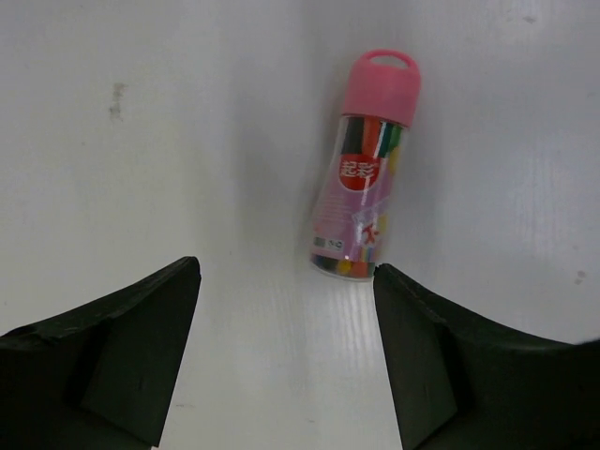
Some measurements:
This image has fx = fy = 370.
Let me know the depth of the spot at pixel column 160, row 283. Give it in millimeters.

113 millimeters

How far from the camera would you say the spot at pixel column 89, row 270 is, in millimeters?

286 millimeters

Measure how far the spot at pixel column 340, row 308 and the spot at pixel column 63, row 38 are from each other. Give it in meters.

0.276 meters

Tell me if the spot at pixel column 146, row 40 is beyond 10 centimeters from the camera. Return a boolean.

True

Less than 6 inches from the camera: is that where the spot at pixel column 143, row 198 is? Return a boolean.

False

